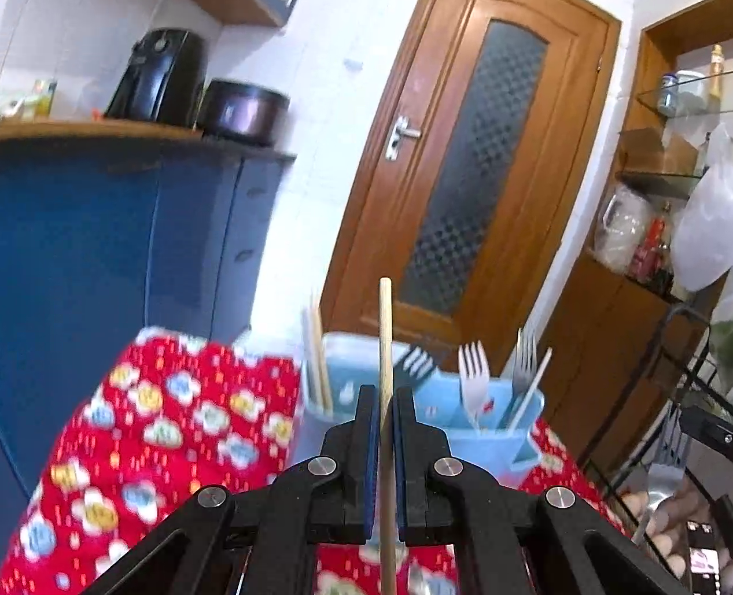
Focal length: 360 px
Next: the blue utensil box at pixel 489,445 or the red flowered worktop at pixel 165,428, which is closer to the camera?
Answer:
blue utensil box
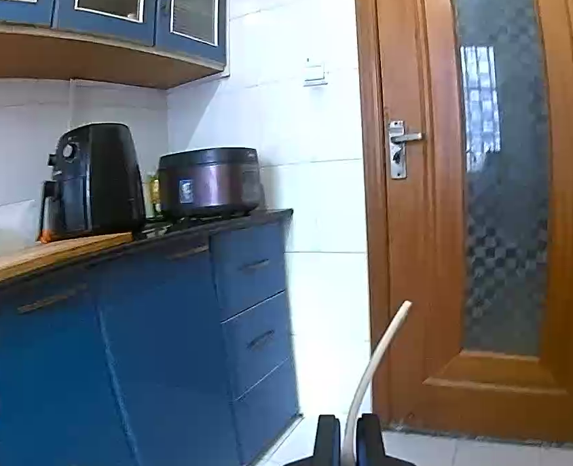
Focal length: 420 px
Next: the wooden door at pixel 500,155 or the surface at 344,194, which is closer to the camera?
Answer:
wooden door at pixel 500,155
